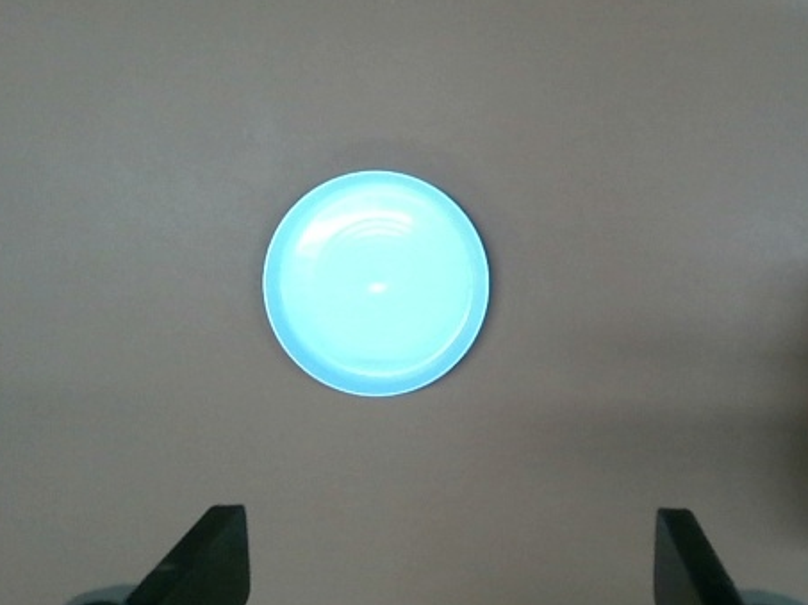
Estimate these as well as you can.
In the tool frame, what's the up/down move from the current aim to the blue plate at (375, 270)? Answer in m.
=> up: 0.039 metres
Say whether the arm needs to shift left or right to align with the blue plate.
=> left
how far do the fingers have to go forward to get to the blue plate
Answer in m.
=> 0.421 metres
